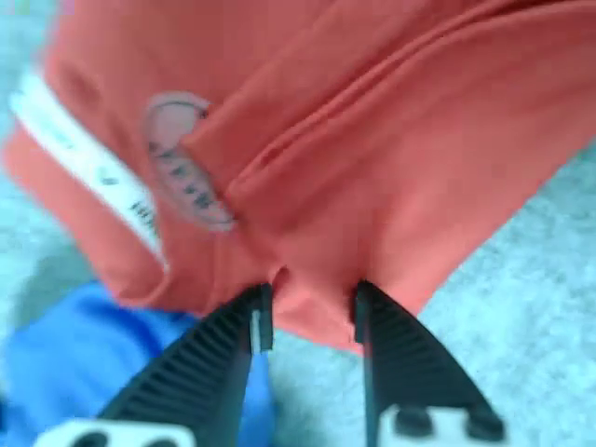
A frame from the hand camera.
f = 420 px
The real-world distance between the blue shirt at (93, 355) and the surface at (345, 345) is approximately 3.5 inches.
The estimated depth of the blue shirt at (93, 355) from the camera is 5.9 inches.
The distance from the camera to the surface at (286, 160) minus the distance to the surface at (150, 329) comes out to -0.8 inches.
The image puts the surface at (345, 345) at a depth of 5.5 inches.
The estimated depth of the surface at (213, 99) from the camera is 4.8 inches.
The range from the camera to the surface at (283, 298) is 5.3 inches.
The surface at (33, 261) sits 5.9 inches from the camera.
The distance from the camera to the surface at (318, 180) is 4.9 inches.
